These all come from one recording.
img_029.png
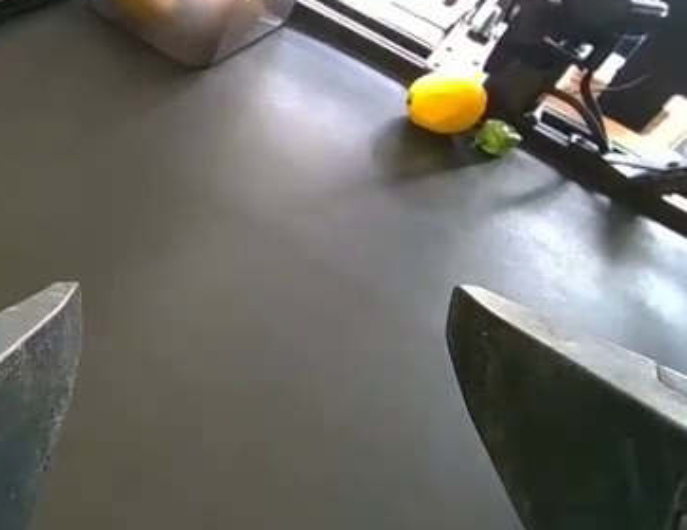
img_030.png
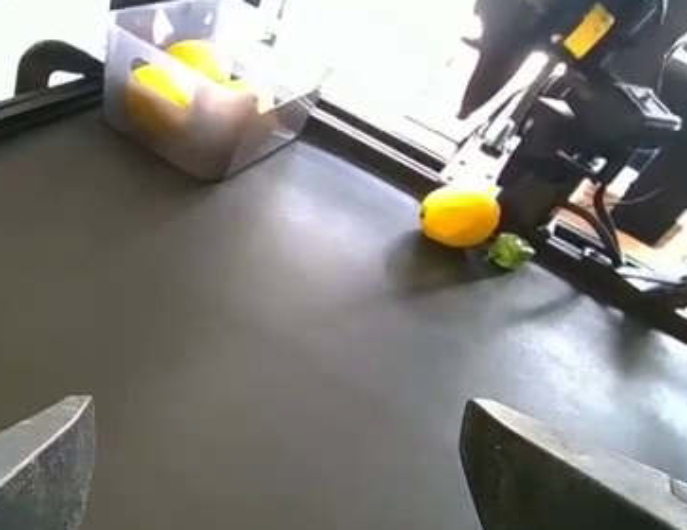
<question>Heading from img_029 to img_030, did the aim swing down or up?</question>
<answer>up</answer>
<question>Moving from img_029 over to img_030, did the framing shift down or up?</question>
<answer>up</answer>
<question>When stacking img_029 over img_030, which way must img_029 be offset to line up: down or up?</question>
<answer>down</answer>
